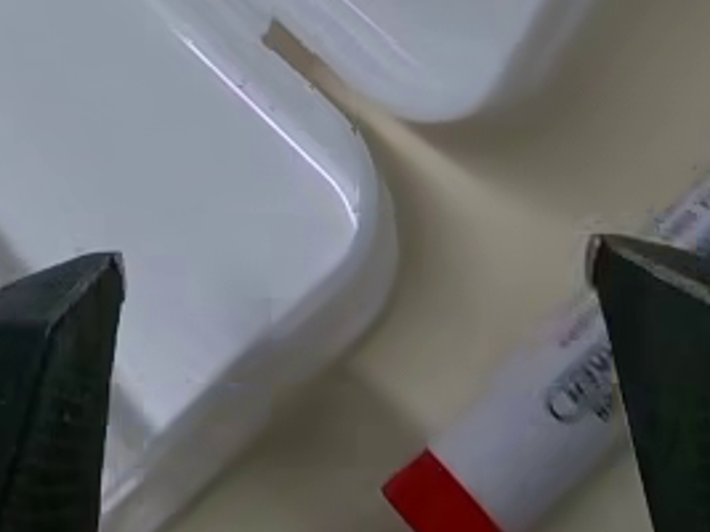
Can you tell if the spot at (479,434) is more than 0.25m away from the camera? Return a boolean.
false
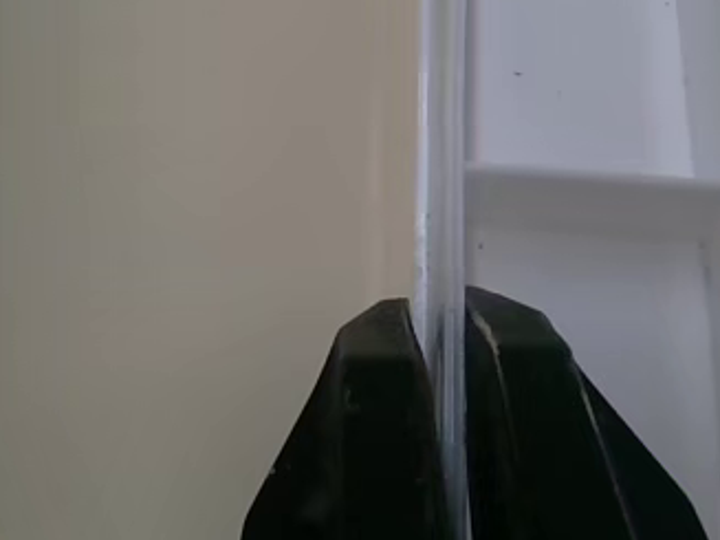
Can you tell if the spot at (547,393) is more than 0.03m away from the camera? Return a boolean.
true
